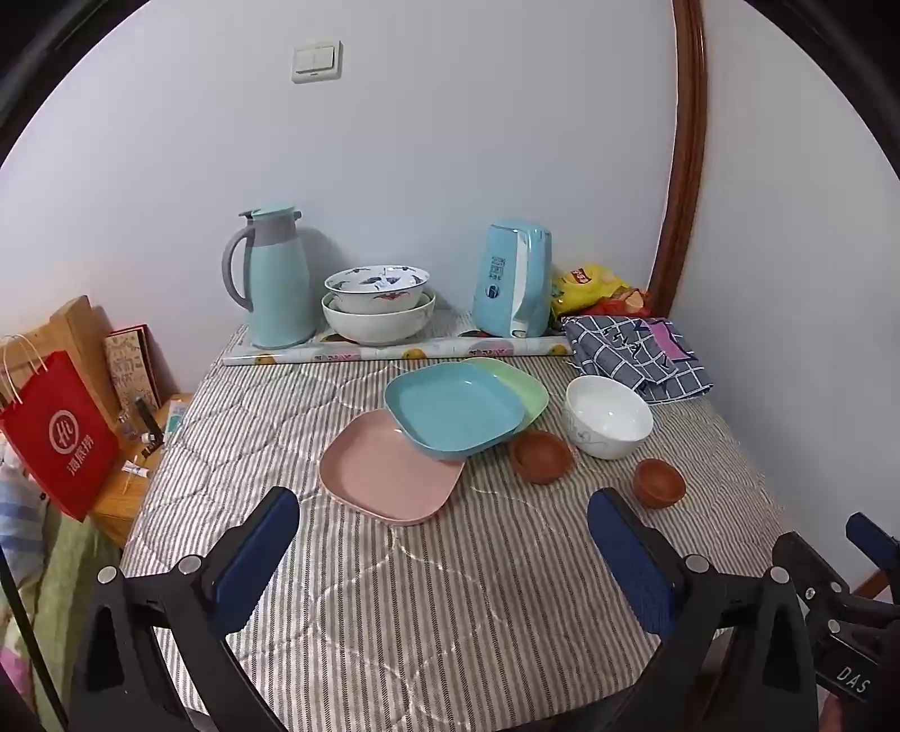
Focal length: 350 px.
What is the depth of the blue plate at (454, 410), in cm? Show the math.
True size ≈ 13.1 cm
Edge pixels: (403, 431), (501, 382)
Apparent size = √((501 − 403)² + (431 − 382)²) = 110 px
Depth = focal length × true size / apparent size = 350 × 13.1 / 110 = 41.7 cm
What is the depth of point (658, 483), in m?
0.35
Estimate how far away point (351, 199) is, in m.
0.56
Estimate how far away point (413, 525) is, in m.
0.32
